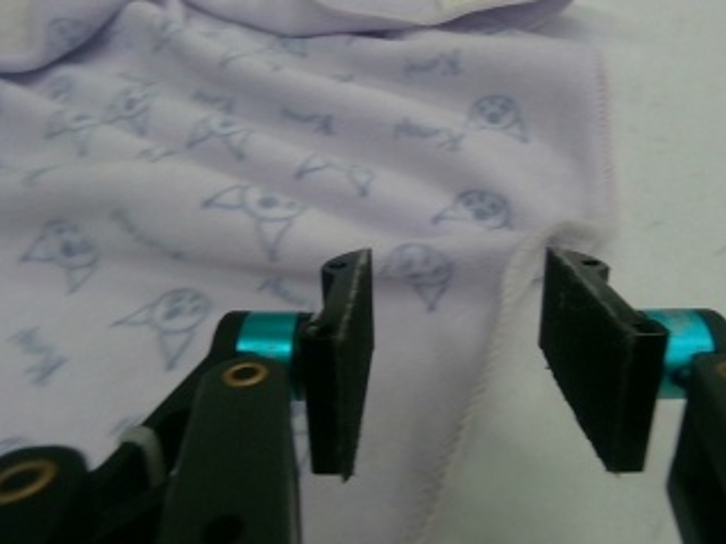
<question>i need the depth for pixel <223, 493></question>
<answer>5.1 cm</answer>
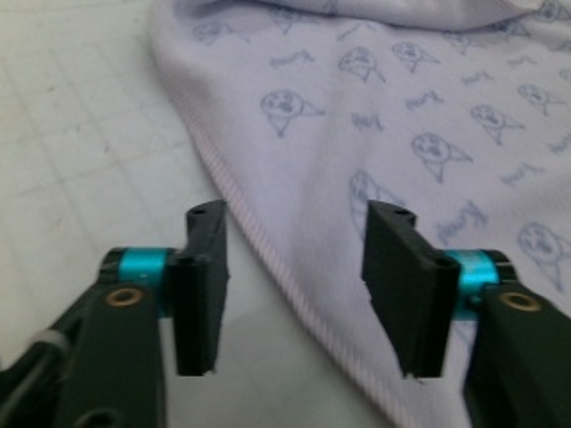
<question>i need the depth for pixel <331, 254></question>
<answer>11.8 cm</answer>
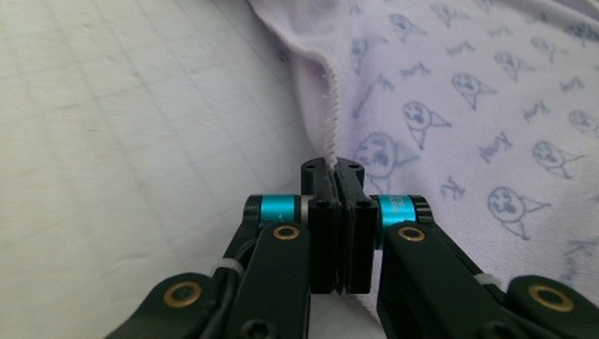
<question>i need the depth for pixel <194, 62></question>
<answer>14.9 cm</answer>
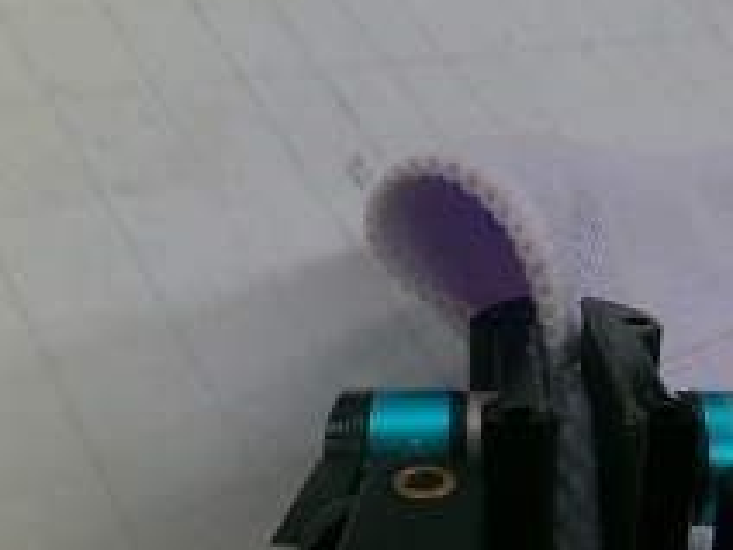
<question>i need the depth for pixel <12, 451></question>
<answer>11.1 cm</answer>
